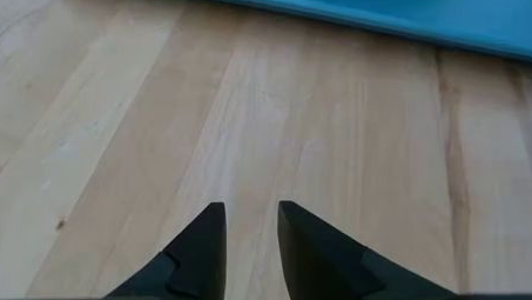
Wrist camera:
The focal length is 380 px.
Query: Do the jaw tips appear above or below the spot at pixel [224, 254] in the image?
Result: In the image, the jaw tips are above the spot at pixel [224, 254].
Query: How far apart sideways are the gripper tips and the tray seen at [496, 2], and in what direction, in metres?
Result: It's 0.221 m to the right.
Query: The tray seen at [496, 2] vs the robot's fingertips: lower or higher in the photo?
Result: The tray seen at [496, 2] is higher in the photo.
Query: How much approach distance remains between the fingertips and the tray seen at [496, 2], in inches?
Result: Close to 9.2 in.
